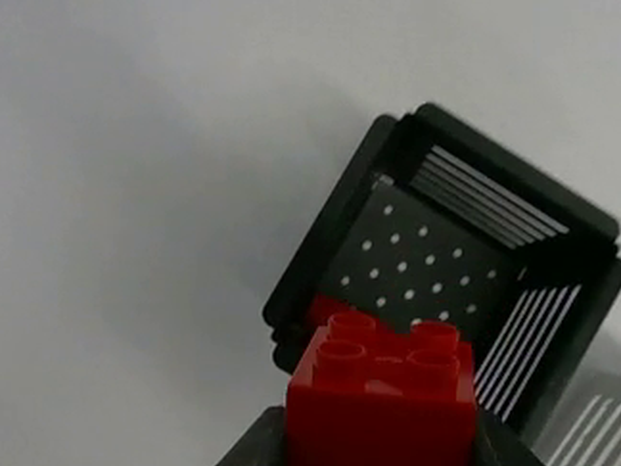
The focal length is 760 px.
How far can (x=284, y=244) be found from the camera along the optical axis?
1.048 ft

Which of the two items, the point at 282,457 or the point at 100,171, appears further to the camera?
the point at 100,171

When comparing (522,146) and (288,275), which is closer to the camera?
(288,275)

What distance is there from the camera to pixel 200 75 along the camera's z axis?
32.7 centimetres

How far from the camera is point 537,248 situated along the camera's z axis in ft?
0.878

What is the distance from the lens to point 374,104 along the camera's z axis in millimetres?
325

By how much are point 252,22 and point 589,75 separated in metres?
0.146

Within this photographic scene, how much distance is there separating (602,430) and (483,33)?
17.3 cm

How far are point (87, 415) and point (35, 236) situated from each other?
0.076 metres

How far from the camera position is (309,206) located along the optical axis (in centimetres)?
32.1

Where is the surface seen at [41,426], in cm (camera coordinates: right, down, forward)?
(-10.9, 8.0, 31.4)

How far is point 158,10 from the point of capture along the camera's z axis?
0.330 m

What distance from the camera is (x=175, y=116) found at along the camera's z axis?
1.068ft

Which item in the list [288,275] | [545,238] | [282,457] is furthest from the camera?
[545,238]

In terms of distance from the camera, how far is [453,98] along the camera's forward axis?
32.4 centimetres

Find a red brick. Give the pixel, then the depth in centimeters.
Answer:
(384, 399), 12.1 centimeters

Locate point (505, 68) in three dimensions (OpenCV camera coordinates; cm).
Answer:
(8.4, -7.1, 32.5)

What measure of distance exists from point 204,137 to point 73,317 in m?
0.091

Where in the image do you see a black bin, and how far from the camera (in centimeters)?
(535,344), 23.7 centimeters
